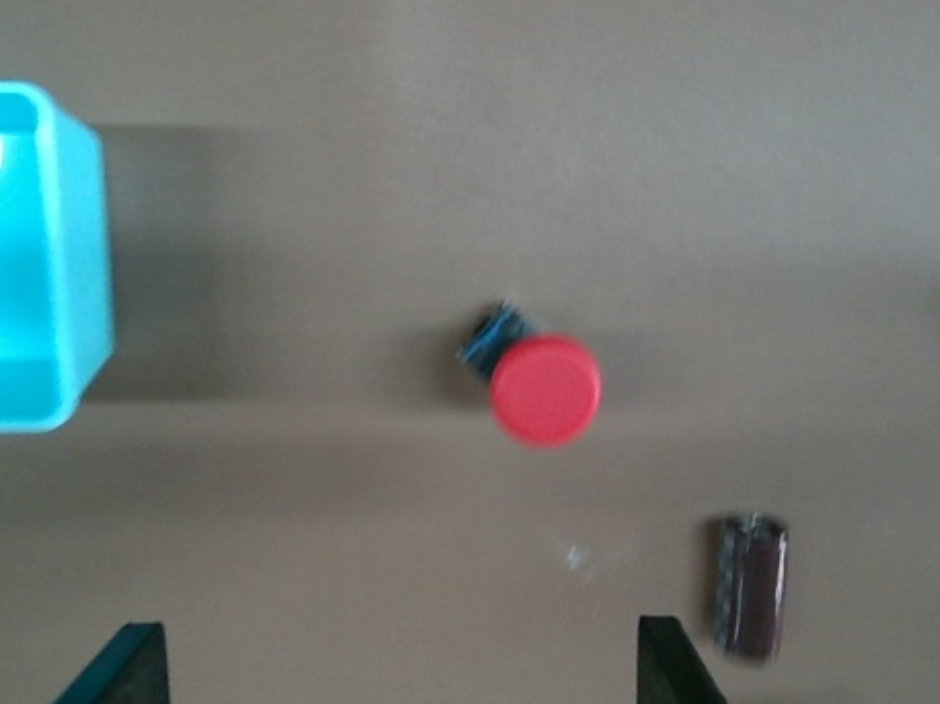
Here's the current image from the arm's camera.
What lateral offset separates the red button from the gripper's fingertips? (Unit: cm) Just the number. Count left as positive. -4.1
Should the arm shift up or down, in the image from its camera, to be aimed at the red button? up
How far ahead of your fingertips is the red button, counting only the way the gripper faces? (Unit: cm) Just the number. 10.7
